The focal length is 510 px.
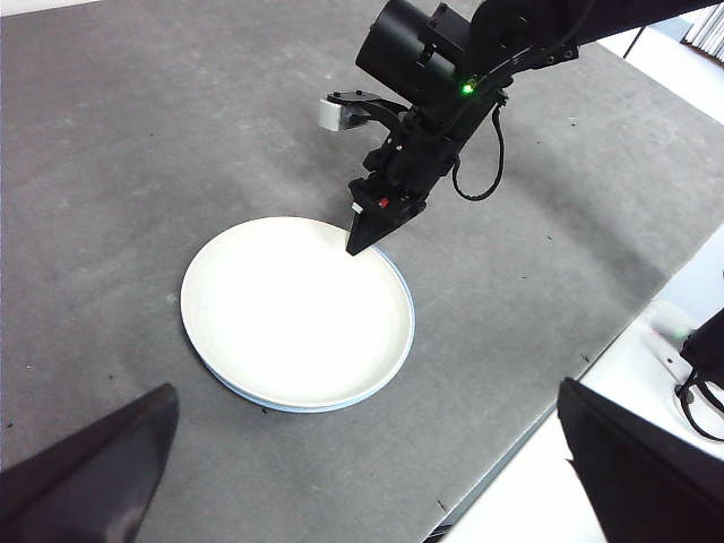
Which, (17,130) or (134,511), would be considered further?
(17,130)

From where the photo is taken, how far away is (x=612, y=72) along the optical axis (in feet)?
2.99

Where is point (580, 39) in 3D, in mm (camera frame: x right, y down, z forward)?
(141, -156, 345)

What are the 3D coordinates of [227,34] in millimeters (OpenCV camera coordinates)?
(-202, -338, 734)

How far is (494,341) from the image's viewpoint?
510 millimetres

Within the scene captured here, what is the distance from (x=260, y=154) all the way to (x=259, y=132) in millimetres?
38

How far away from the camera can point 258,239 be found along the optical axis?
498 millimetres

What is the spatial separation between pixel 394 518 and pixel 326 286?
0.690 feet

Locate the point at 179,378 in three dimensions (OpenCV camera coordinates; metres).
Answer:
(-0.156, 0.087, 0.422)

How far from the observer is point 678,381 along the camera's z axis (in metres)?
0.52

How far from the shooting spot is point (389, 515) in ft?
1.29

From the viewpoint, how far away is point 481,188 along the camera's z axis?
64.8 cm

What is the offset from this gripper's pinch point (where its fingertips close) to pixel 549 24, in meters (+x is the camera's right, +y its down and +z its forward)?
(0.113, -0.188, 0.206)

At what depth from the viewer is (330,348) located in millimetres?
457

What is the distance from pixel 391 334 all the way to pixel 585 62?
0.71 meters

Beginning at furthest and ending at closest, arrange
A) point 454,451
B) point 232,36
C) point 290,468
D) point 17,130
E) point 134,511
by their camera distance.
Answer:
point 232,36 → point 17,130 → point 454,451 → point 290,468 → point 134,511

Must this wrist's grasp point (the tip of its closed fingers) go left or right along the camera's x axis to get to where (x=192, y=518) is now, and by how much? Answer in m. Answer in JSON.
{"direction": "left", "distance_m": 0.126}

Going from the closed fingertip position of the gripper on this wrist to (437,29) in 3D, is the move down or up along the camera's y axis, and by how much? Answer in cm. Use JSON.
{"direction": "up", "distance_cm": 20.2}

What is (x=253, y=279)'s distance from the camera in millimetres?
481

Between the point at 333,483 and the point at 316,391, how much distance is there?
72 millimetres

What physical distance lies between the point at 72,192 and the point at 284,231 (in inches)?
8.36

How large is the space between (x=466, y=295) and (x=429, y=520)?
22.5 centimetres

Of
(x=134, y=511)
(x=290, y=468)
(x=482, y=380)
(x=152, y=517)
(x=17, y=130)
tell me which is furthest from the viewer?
(x=17, y=130)

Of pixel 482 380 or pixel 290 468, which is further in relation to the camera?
pixel 482 380

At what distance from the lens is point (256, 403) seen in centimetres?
41.5

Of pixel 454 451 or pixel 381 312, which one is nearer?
pixel 454 451

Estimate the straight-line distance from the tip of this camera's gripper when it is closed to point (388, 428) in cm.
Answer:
32.7
